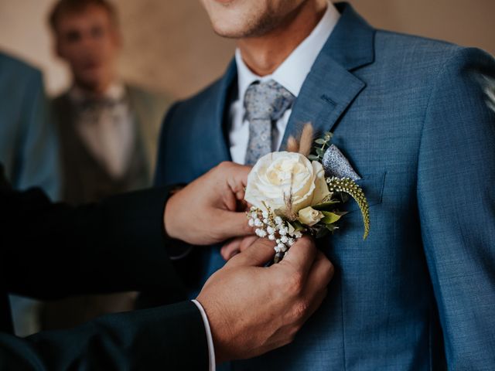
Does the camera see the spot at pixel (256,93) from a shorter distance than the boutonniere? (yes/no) No.
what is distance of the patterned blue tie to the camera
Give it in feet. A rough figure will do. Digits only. 5
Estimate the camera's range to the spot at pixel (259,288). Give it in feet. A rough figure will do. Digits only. 4
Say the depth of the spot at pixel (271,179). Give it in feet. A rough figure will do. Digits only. 4
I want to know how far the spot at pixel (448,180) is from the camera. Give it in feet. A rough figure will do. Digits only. 4
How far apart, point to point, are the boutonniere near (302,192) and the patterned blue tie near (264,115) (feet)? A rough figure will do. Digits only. 1
